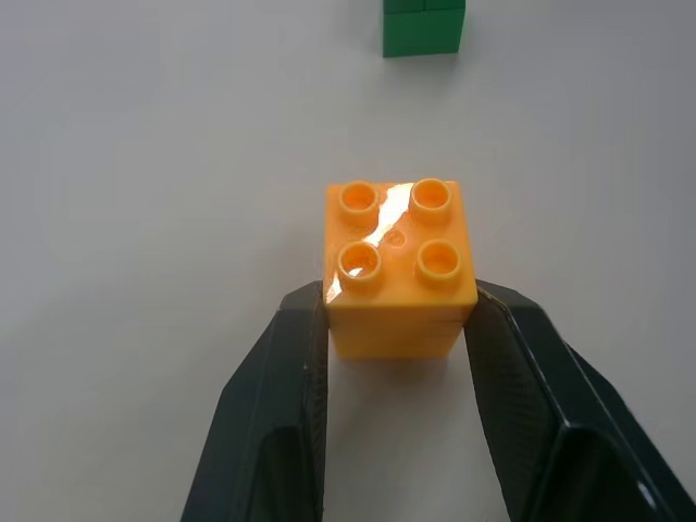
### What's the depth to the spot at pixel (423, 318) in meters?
0.090

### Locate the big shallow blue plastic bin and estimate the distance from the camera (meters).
Big shallow blue plastic bin not found

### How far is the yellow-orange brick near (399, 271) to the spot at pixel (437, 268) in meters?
0.008

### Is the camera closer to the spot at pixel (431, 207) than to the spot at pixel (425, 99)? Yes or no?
Yes

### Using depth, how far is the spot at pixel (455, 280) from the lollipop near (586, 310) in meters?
Lollipop not visible

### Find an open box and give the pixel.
No open box in view

